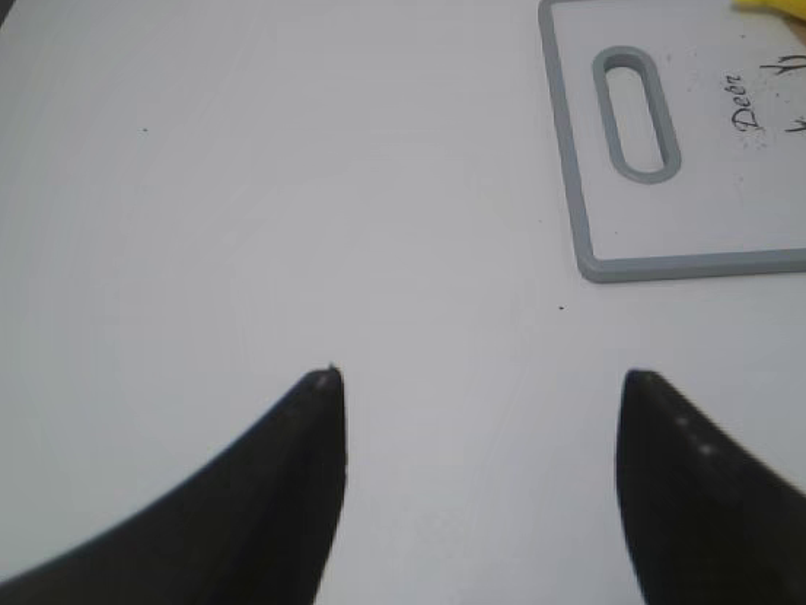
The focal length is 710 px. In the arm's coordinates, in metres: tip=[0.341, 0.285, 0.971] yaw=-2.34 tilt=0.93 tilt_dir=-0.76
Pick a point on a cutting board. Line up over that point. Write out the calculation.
Cutting board: at (757, 168)
Going straight down, the gripper lands at: (478, 588)
Gap right in the image ≈ 0.158 m
Gap up in the image ≈ 0.215 m
Image right, in the arm's axes = (cos(yaw), sin(yaw)) = (cos(-2.34), sin(-2.34)) = (-0.696, -0.718)
Image up, in the arm's axes = (-sin(yaw), cos(yaw)) = (0.718, -0.696)
Move = gap right × image right + gap up × image up = 0.158 × (-0.696, -0.718) + 0.215 × (0.718, -0.696) = (0.044, -0.263) m
Goal = tip + move = (0.341, 0.285) + (0.044, -0.263) = (0.385, 0.022) m
Length of the move = √(0.044² + (-0.263)²) = 0.267 m
Lined up already (within 0.02 m)? 0.267 ≥ 0.02, so no
